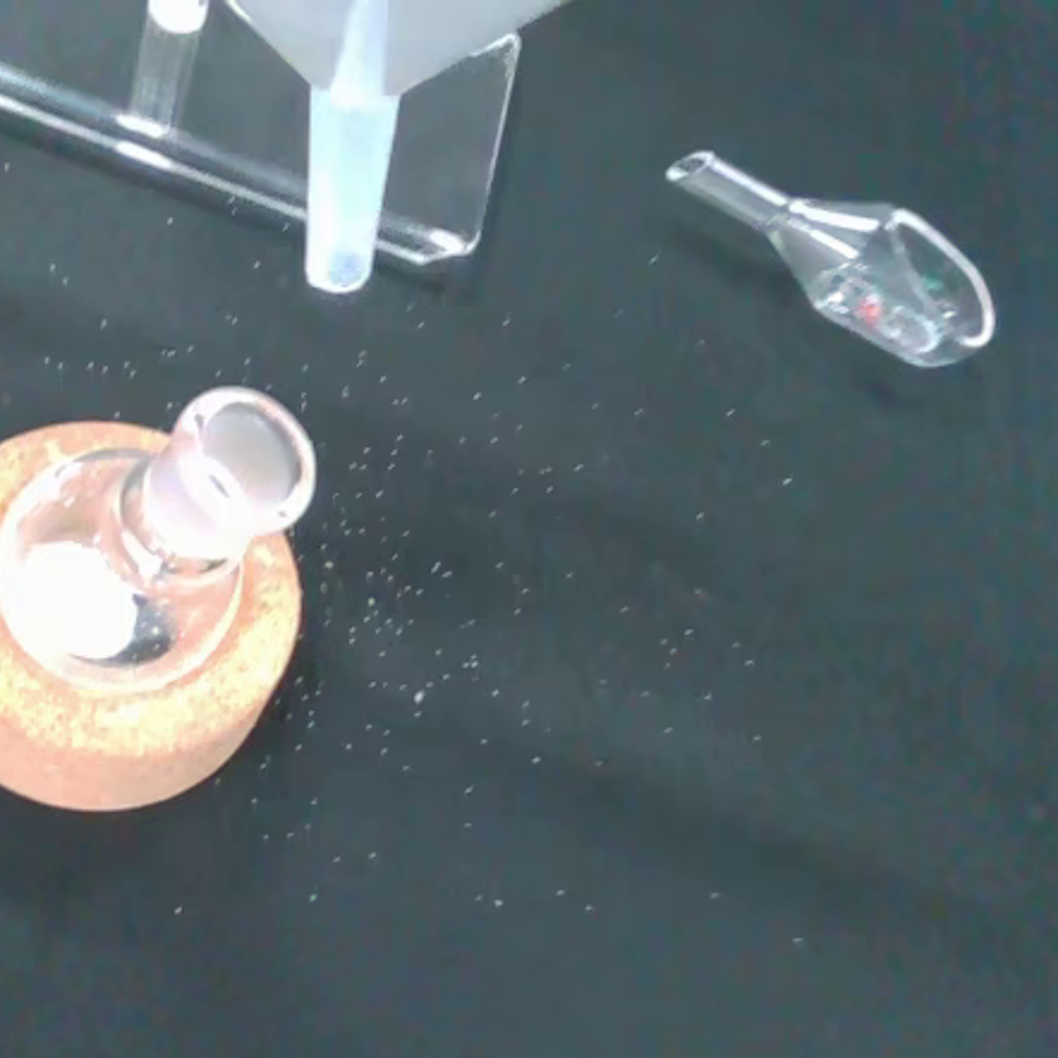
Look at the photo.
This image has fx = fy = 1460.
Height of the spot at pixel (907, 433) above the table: 0.0 centimeters.
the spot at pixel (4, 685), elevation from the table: 3.0 centimeters.
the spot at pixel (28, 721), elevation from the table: 3.0 centimeters.
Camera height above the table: 29.5 centimeters.
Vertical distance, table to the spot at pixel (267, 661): 3.0 centimeters.
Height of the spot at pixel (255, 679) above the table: 3.0 centimeters.
